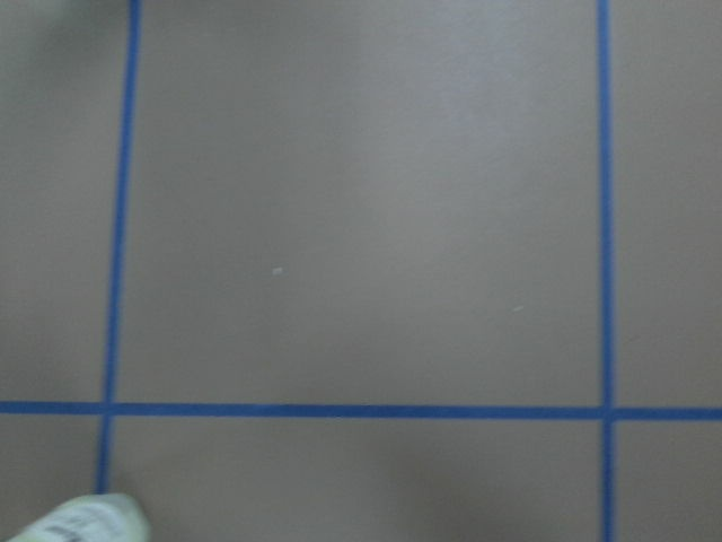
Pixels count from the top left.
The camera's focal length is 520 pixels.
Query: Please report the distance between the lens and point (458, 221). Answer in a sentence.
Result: The camera is 423 mm from point (458, 221).
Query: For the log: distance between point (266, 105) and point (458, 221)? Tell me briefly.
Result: Straight line: 187 mm.
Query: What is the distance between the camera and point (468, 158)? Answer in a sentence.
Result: The depth is 427 mm.
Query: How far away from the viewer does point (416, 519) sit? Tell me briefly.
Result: About 402 mm from the camera.
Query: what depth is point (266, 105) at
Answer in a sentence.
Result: The camera is 437 mm from point (266, 105).
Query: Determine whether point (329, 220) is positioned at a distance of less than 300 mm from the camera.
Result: no
